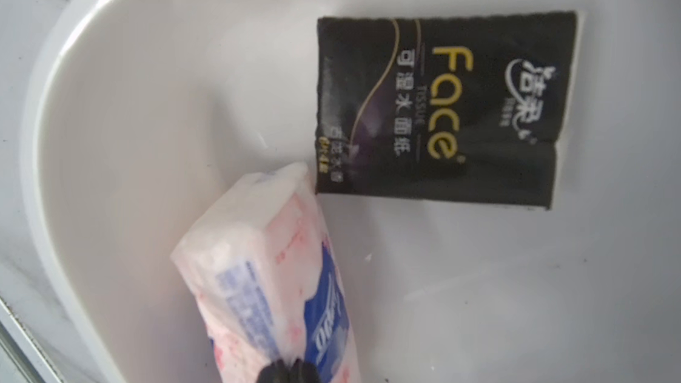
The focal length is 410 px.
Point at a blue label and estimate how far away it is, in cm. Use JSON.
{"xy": [325, 317], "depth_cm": 10.4}
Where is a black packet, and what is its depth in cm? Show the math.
Location: (443, 94)
Opposite edges: (318, 107), (566, 109)
Span in pixels = √((566 - 318)² + (109 - 107)²) = 248 px
True span ≈ 6.0 cm
Distance from the camera = focal length × true span / span in pixels = 410 × 6.0 / 248 = 9.9 cm
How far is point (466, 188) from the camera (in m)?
0.106
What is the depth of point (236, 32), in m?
0.124
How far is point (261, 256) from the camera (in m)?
0.091
